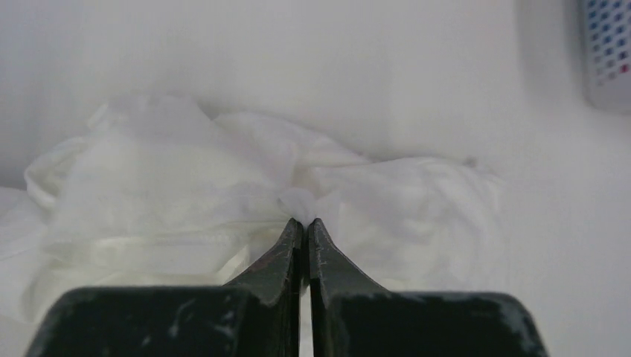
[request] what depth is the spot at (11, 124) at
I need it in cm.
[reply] 24.5
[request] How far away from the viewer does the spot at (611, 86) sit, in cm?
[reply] 26.5
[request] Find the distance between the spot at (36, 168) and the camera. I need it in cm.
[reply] 20.2
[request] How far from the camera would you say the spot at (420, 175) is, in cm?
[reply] 25.4
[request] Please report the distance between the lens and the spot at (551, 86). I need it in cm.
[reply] 28.8
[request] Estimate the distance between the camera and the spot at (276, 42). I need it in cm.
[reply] 27.1
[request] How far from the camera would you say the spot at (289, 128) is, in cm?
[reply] 25.3
